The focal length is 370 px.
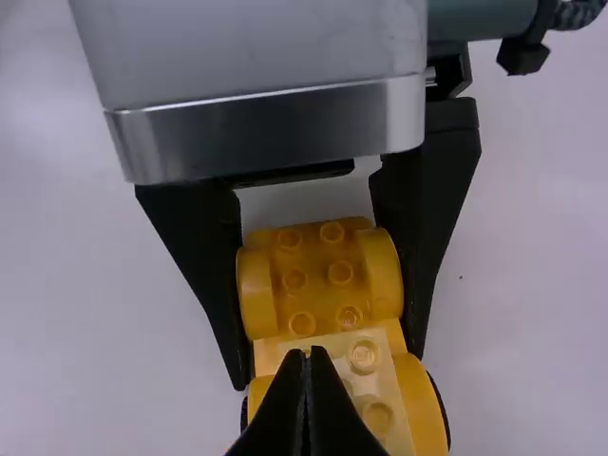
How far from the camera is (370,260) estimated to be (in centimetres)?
11.6

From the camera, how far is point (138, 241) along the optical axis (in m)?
0.179

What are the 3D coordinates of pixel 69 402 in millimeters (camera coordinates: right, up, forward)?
(-90, -65, 141)

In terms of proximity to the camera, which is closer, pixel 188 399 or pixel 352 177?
pixel 188 399

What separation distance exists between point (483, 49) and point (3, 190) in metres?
0.303

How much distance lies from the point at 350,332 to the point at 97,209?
151 millimetres

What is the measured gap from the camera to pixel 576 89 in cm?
21.9

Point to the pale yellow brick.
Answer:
[328,349]

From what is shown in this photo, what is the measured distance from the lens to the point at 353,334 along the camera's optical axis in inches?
4.34

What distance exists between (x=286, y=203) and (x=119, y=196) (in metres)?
0.089

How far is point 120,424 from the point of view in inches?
5.34

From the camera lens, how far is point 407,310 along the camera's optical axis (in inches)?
4.69

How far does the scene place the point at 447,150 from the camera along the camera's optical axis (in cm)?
9.7

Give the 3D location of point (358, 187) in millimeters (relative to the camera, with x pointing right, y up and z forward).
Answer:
(27, 23, 188)

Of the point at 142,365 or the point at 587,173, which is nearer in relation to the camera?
the point at 142,365

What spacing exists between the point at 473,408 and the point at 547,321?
48 millimetres

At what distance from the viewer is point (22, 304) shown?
164 millimetres

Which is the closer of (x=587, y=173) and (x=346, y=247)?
(x=346, y=247)
